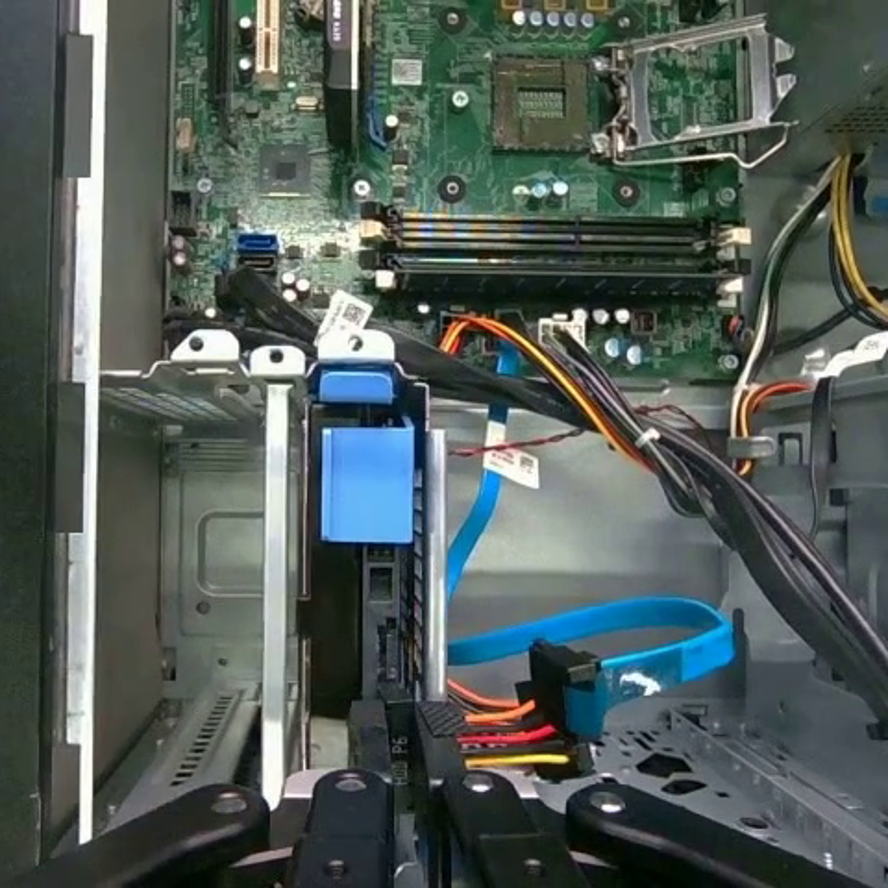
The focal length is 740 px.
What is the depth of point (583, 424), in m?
0.263
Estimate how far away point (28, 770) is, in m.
0.146
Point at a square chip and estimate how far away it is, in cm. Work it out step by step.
Pixel: (541, 93)
Edge pixels: (494, 104), (589, 104)
Size in pixels = 589 - 494 = 95 px
True size ≈ 4.1 cm
Depth = focal length × true size / size in pixels = 740 × 4.1 / 95 = 31.9 cm
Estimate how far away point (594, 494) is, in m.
0.328
